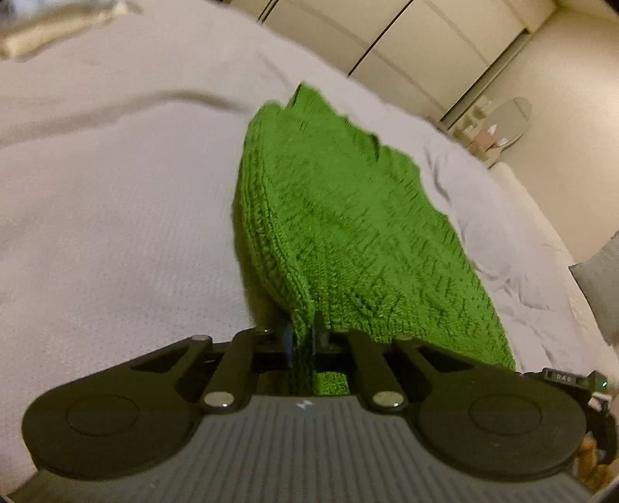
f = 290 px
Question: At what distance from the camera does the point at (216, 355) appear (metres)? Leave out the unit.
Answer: 0.088

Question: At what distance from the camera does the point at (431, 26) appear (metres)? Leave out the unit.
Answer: 1.508

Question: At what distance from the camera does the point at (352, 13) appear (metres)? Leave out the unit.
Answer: 1.502

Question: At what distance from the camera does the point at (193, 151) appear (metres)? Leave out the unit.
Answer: 0.196

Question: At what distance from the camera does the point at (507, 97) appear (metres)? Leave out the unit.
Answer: 1.575

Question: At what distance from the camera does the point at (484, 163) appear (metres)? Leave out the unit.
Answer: 1.655

